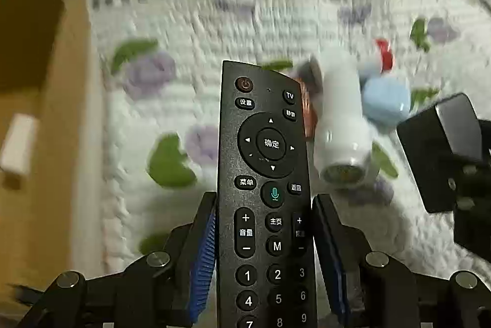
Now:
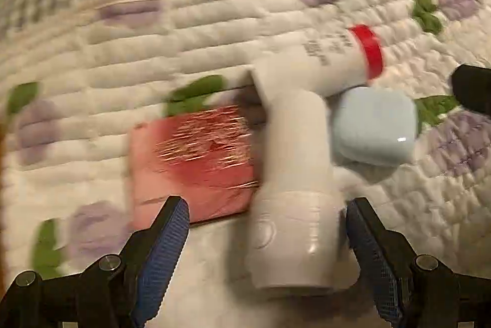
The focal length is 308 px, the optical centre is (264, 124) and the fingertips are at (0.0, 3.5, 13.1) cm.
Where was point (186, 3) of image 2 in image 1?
[269, 7]
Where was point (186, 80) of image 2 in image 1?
[268, 57]
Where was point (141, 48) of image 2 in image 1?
[241, 31]
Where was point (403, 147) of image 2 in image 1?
[403, 112]
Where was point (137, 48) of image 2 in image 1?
[239, 30]
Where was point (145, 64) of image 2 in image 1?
[243, 42]
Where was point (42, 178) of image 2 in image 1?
[151, 108]
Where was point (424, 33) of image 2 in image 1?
[417, 49]
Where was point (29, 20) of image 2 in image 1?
out of view
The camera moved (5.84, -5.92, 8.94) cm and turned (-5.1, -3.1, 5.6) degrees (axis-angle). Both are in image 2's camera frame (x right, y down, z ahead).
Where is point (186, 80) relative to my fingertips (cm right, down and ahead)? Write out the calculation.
Match in image 1: (268, 57)
Lens distortion: small
Corrected for the turn = (268, 57) rotated by (5.1, 3.1, -5.6) degrees = (277, 27)
Shift in x = 277 - 186 = 91 px
Pixels from centre = 277 - 264 = 13 px
Depth = (focal length * move right - pixels from centre * move ahead) / shift = (308 * 5.84 - 13 * 8.94) / 91 = (1798.72 - 116.22) / 91 = 1682.5 / 91 = 18.5 cm
Right of the camera ~ -4.9 cm
Down from the camera ~ -2.7 cm
Offset = (right, down, depth) - fingertips = (-4.9, -2.7, 18.5) - (0.0, 3.5, 13.1) = (-4.9, -6.2, 5.4) cm
Between the fingers? no
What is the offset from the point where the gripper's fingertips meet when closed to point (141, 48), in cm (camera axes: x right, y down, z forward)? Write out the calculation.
Match in image 1: (241, 31)
Lens distortion: significant, but it mostly cancels in the depth
Corrected for the turn = (241, 31) rotated by (5.1, 3.1, -5.6) degrees = (247, 3)
Shift in x = 247 - 141 = 106 px
Pixels from centre = 247 - 264 = -17 px
Depth = (focal length * move right - pixels from centre * move ahead) / shift = (308 * 5.84 - (-17) * 8.94) / 106 = (1798.72 - (-151.98)) / 106 = 1950.7 / 106 = 18.4 cm
Right of the camera ~ -8.0 cm
Down from the camera ~ -4.9 cm
Offset = (right, down, depth) - fingertips = (-8.0, -4.9, 18.4) - (0.0, 3.5, 13.1) = (-8.0, -8.4, 5.3) cm
Between the fingers? no
